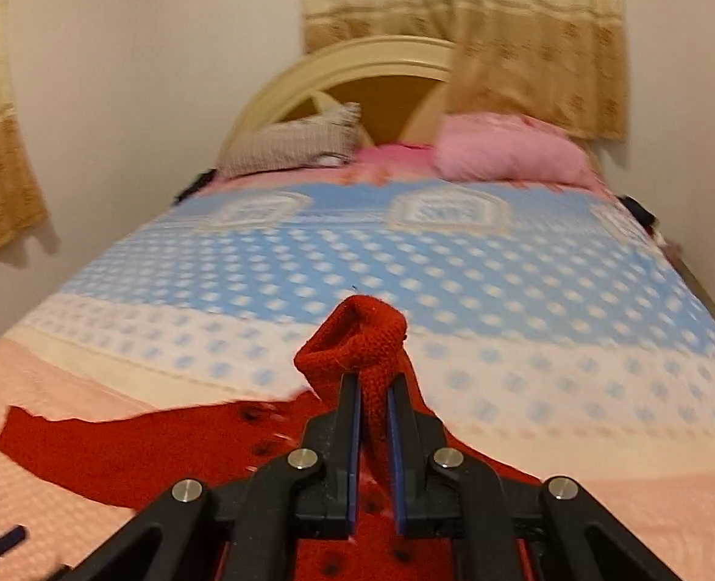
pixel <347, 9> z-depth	54.7 inches
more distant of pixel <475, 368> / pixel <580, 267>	pixel <580, 267>
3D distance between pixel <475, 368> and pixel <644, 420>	9.7 inches
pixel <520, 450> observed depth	14.1 inches
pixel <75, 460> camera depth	14.5 inches
